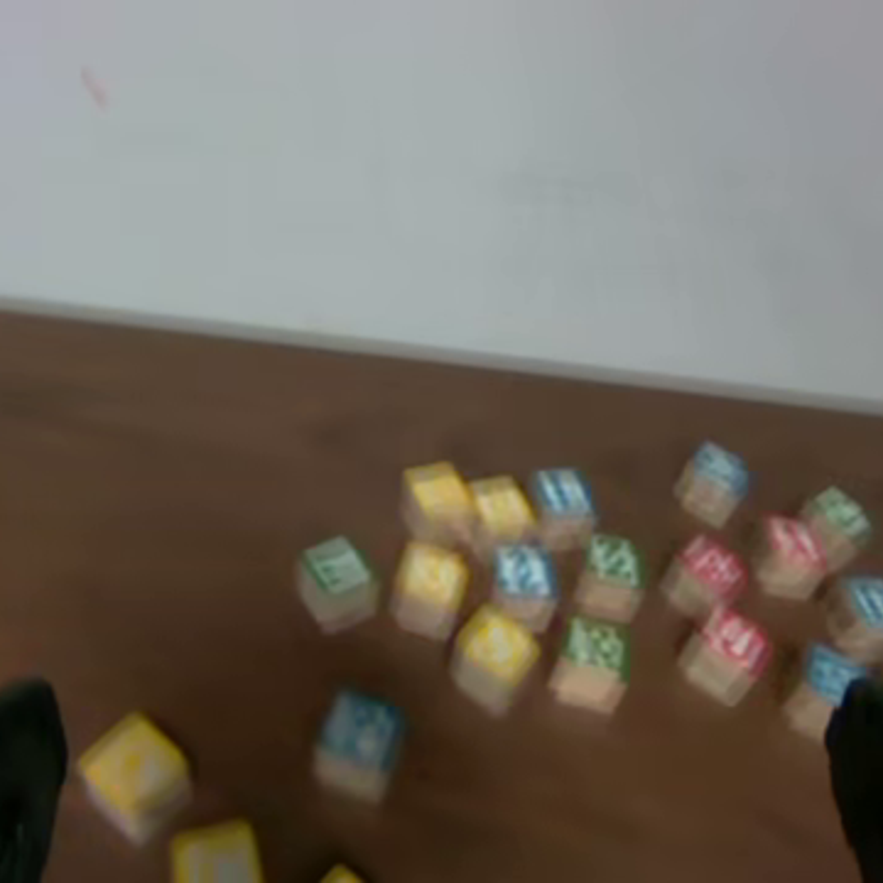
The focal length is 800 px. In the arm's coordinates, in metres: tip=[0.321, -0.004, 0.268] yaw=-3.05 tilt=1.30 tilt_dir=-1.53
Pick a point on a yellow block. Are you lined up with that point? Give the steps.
Yellow block: pixel (214, 849)
Spot straight below the gripper: below the picture
Gap right in the picture ~ -0.046 m
Gap up in the picture ~ 0.074 m
Picture right, in the arm's axes = (cos(yaw), sin(yaw)) = (cos(-3.05), sin(-3.05)) = (-0.996, -0.091)
Picture up, in the arm's axes = (-sin(yaw), cos(yaw)) = (0.091, -0.996)
Move = gap right * picture right + gap up * picture up = -0.046 * (-0.996, -0.091) + 0.074 * (0.091, -0.996) = (0.053, -0.070) m
Goal = tip + move = (0.321, -0.004) + (0.053, -0.070) = (0.374, -0.074) m
Distance to move = sqrt(0.053**2 + (-0.070)**2) = 0.088 m
Lined up (within 0.02 m)? 0.088 >= 0.02, so no
